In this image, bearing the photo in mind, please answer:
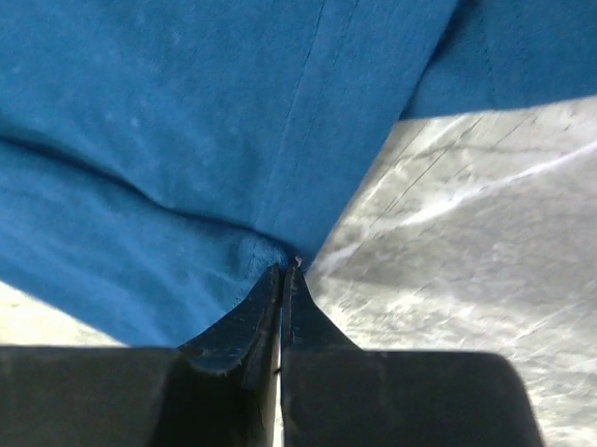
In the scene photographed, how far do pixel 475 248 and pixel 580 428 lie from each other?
11.1cm

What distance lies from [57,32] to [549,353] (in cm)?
19.4

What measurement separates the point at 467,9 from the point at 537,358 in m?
0.127

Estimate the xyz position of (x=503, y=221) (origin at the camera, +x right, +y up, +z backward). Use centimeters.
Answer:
(5.9, 0.0, -11.8)

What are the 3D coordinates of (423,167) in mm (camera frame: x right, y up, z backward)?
(35, 16, -114)

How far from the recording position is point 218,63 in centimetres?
10.8

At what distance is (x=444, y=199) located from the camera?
0.118 meters

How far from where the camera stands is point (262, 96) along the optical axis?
4.35 inches

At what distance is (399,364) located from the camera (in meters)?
0.033

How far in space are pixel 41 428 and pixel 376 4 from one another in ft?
0.306

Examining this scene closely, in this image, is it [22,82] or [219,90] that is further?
[22,82]

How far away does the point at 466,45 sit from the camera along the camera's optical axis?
0.090 meters

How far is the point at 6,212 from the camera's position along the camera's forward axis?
0.174 metres

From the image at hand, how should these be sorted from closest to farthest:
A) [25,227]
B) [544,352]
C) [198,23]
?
[198,23], [544,352], [25,227]

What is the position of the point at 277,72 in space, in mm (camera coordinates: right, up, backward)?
(-5, 39, -105)

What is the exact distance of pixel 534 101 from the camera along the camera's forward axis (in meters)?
0.094

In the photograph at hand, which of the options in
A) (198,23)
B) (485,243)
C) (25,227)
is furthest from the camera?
(25,227)

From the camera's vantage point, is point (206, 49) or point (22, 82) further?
point (22, 82)

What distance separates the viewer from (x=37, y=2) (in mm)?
114

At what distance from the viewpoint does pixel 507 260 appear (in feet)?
0.412

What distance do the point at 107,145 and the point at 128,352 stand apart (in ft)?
0.404

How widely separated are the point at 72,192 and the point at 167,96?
6.5cm

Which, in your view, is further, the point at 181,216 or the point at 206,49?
the point at 181,216
